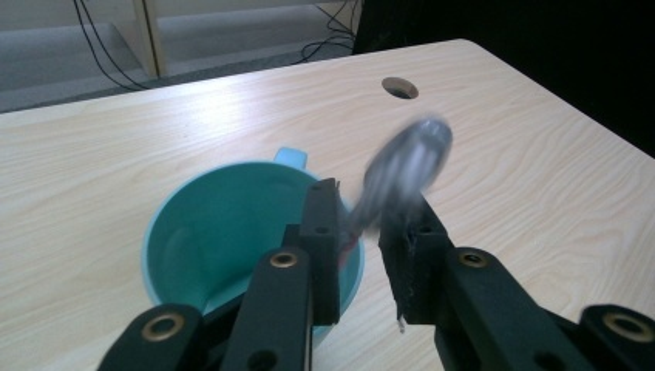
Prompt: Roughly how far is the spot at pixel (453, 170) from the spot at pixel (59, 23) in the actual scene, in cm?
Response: The distance is about 129.9 cm.

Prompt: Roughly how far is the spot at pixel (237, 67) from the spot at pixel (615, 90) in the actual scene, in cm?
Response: The distance is about 136.9 cm.

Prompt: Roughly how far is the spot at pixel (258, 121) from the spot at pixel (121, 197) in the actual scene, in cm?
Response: The distance is about 14.1 cm.

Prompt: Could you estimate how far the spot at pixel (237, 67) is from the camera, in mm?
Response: Approximately 1533 mm.

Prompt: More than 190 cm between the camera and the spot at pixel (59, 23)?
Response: Nope.

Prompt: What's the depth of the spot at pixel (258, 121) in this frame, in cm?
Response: About 33.4 cm.

